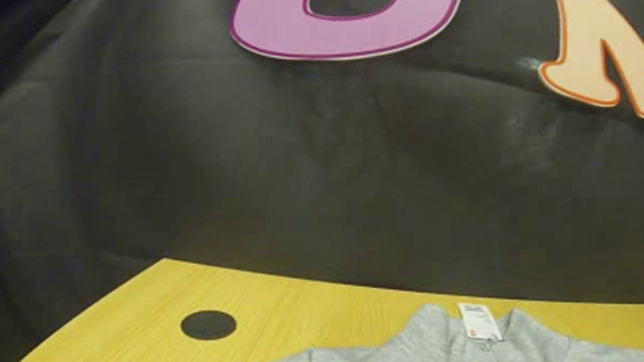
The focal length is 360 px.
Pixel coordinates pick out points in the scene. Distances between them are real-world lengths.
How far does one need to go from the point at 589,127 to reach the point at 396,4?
286mm

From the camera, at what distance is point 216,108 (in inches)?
15.45

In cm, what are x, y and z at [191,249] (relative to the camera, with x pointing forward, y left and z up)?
(45.4, 18.4, -9.7)

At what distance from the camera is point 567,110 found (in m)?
0.342

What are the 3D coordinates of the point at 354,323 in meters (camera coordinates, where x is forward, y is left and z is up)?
(0.364, -0.032, -0.182)

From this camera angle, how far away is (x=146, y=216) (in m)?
0.437

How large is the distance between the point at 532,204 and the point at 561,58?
0.218 metres

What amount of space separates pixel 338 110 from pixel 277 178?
4.41 inches

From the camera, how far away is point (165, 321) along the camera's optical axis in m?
0.339

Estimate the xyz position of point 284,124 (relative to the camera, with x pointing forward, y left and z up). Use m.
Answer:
(0.391, 0.044, 0.073)

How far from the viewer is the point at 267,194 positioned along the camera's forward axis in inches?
16.42

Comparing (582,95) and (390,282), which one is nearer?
(582,95)

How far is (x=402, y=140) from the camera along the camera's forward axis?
379 mm

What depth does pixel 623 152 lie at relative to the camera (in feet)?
1.108

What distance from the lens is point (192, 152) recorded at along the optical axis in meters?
0.408

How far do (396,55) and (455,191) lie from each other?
0.194 metres

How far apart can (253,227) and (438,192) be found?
233 millimetres

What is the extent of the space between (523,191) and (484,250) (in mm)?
104

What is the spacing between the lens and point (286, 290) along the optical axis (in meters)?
0.442
